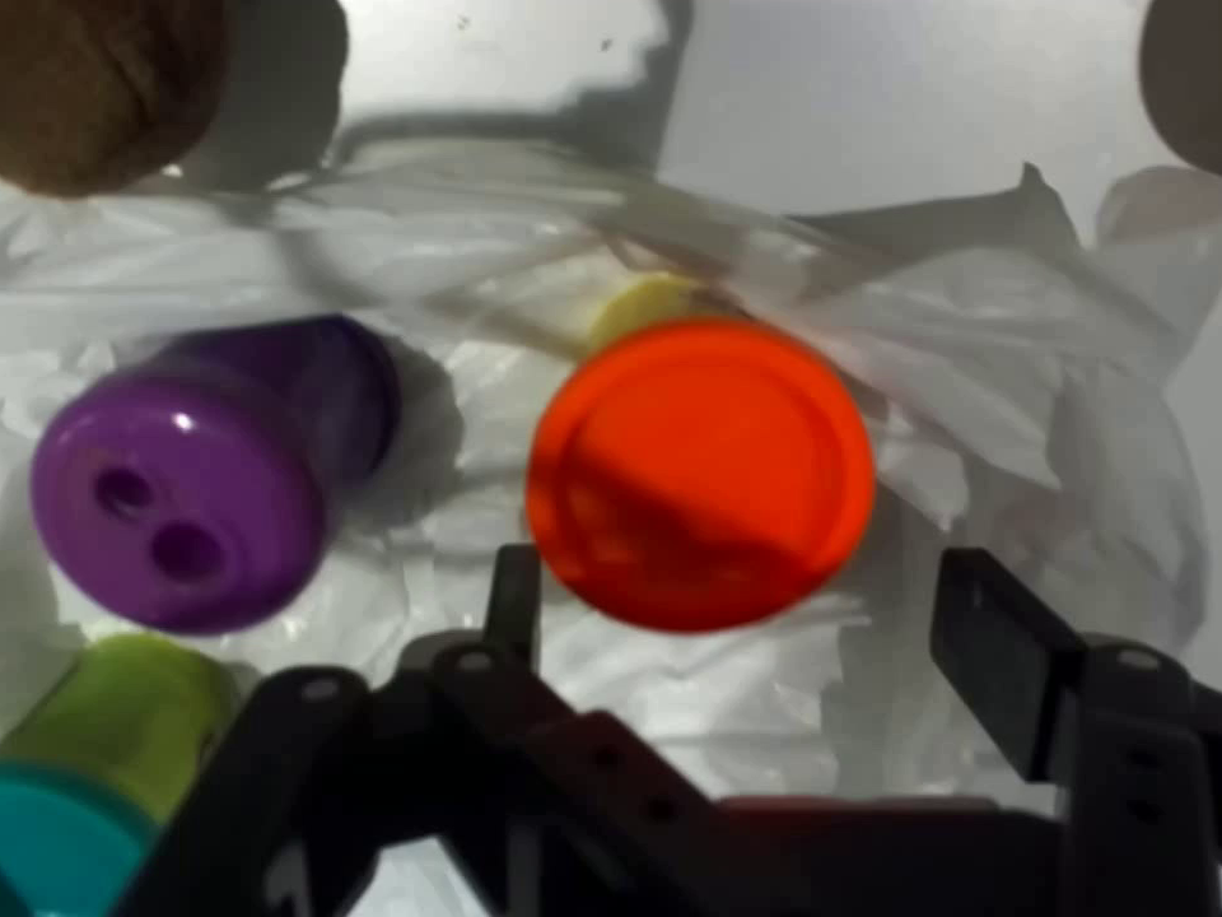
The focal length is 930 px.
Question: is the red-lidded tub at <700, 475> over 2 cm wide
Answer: yes

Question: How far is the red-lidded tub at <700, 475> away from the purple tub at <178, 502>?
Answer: Straight line: 7.8 cm.

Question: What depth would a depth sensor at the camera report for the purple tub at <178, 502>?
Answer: Looks like 13.9 cm.

